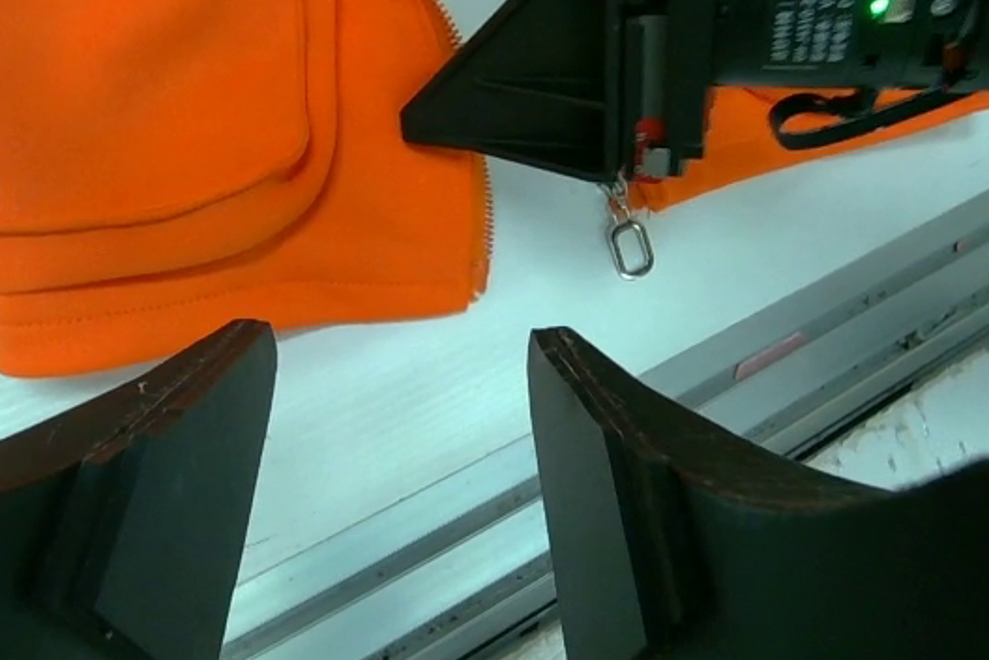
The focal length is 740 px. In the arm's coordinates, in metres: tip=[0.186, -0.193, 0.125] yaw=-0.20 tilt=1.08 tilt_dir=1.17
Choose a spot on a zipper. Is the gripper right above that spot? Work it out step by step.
Zipper: pixel (484, 225)
Spot straight below the gripper: (298, 354)
Offset right in the picture ≈ 0.066 m
Offset up in the picture ≈ 0.047 m
Picture right, in the arm's axes = (cos(yaw), sin(yaw)) = (cos(-0.20), sin(-0.20)) = (0.980, -0.199)
Picture up, in the arm's axes = (-sin(yaw), cos(yaw)) = (0.199, 0.980)
Move = offset right * picture right + offset up * picture up = 0.066 * (0.980, -0.199) + 0.047 * (0.199, 0.980) = (0.074, 0.033) m
Target = tip + move = (0.186, -0.193) + (0.074, 0.033) = (0.260, -0.160) m
Distance to move = sqrt(0.074^2 + 0.033^2) = 0.081 m
Lined up (within 0.02 m)? 0.081 >= 0.02, so no
